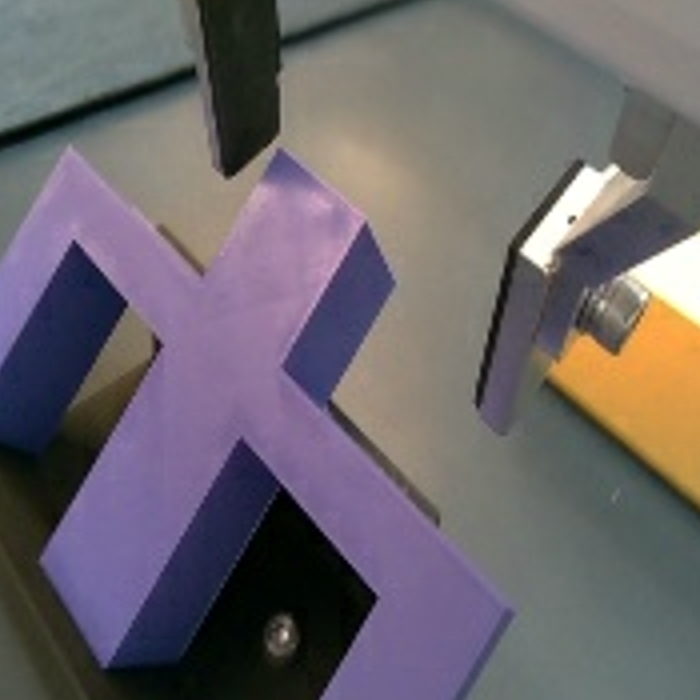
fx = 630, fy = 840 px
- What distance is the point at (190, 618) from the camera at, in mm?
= 160
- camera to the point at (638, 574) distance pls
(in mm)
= 220
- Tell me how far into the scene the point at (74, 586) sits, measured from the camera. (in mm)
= 148
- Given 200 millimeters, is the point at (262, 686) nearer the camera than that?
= yes
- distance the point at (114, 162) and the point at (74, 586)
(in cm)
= 21.0
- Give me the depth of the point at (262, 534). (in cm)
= 19.7
